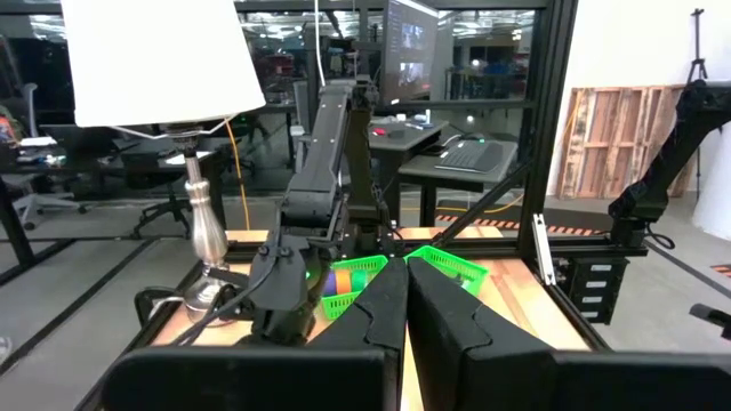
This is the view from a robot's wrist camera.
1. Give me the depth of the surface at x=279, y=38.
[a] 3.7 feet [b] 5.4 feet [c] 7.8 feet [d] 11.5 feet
d
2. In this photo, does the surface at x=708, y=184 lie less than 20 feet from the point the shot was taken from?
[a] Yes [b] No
a
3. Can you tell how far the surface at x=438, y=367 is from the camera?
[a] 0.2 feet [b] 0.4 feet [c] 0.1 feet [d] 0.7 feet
a
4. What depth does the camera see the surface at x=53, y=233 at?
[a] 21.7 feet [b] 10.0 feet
b
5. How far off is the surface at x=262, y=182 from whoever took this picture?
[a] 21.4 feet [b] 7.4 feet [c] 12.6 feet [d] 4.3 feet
c
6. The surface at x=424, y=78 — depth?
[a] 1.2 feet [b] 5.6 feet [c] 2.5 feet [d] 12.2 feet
b
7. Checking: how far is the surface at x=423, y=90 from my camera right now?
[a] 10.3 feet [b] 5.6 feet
b
